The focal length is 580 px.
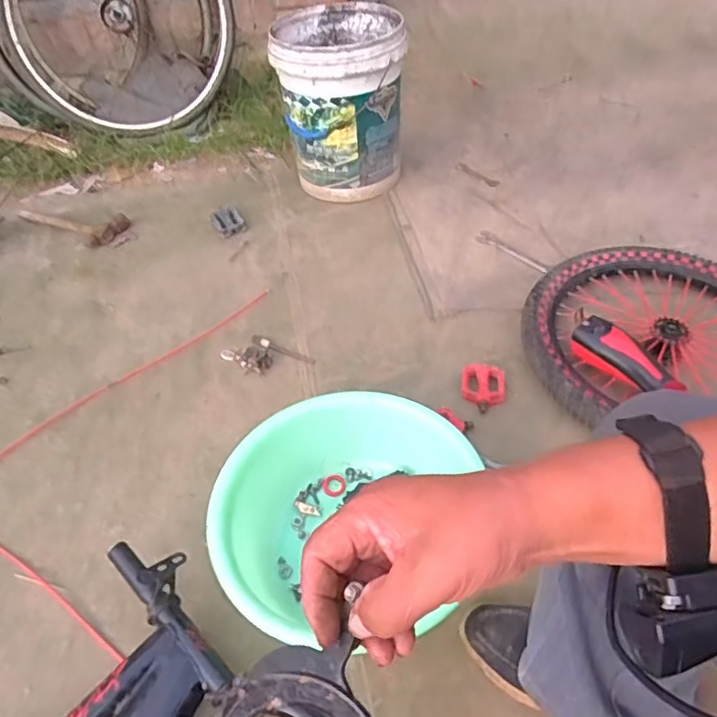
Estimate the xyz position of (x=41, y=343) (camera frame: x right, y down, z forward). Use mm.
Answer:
(-626, -29, 1165)

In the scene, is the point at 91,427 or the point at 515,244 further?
the point at 515,244

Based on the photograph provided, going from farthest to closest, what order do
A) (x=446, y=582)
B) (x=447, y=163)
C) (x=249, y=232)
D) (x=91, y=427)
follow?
(x=447, y=163) → (x=249, y=232) → (x=91, y=427) → (x=446, y=582)

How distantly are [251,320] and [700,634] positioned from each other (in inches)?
39.17

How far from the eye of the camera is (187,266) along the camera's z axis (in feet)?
4.367

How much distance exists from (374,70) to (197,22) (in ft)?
2.848

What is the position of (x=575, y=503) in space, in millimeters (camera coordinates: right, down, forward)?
(109, 72, 291)

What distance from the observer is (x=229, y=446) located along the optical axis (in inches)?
37.96

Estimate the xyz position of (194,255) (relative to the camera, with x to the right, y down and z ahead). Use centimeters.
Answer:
(-37.8, -23.7, 135.7)

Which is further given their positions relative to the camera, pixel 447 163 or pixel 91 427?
pixel 447 163

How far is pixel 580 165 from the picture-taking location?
4.935ft

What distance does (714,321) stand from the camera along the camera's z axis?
1.040 metres

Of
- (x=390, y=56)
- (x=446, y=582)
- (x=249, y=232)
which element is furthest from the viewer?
(x=249, y=232)

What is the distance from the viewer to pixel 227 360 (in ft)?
3.597

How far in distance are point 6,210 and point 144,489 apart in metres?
0.969

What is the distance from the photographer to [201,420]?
3.304ft

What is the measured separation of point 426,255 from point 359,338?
30.5cm

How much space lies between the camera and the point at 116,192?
157.9 centimetres

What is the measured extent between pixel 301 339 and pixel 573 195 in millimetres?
783

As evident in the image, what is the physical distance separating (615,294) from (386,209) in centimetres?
60.3

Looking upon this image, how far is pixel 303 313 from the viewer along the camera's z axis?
1197 mm

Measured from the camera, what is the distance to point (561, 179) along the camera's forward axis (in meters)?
1.460

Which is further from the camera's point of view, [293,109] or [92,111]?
[92,111]
